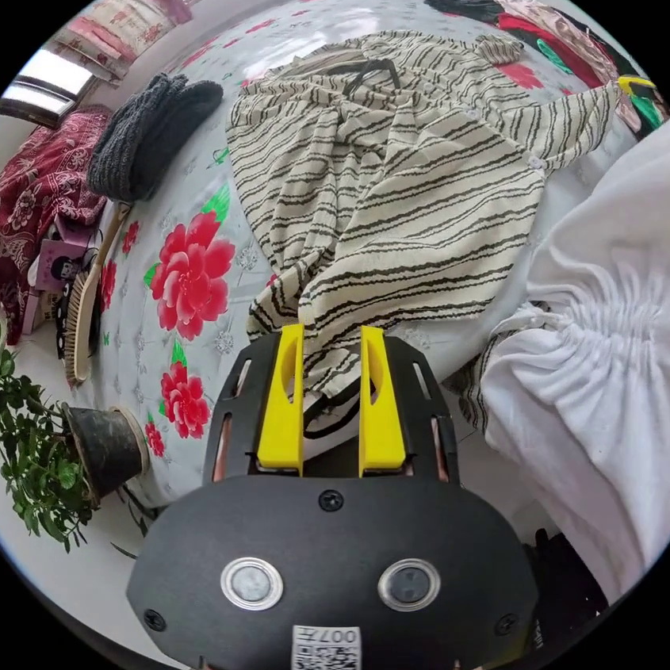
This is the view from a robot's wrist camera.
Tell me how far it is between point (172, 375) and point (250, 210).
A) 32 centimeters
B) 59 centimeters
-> A)
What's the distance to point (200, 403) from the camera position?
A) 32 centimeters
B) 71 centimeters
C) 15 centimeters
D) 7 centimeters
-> A)
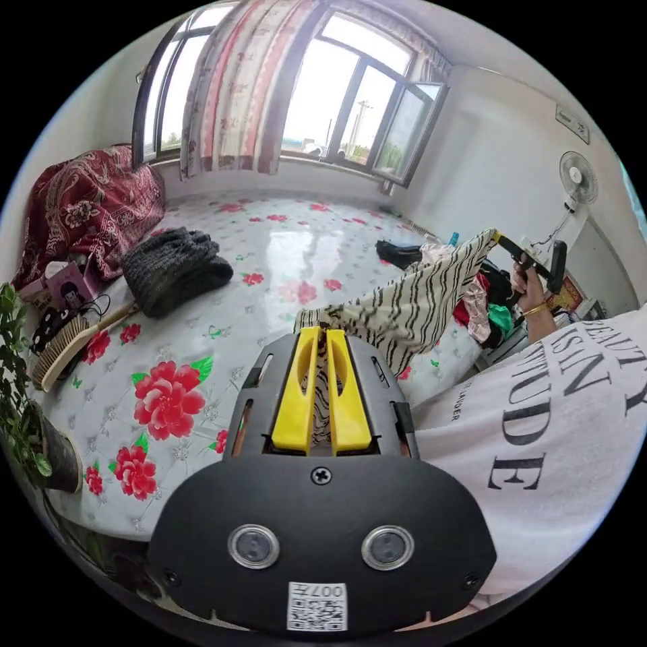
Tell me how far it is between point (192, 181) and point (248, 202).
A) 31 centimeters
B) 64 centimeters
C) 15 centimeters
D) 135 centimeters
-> B)
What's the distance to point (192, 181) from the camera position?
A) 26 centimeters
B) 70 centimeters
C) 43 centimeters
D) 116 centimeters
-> D)
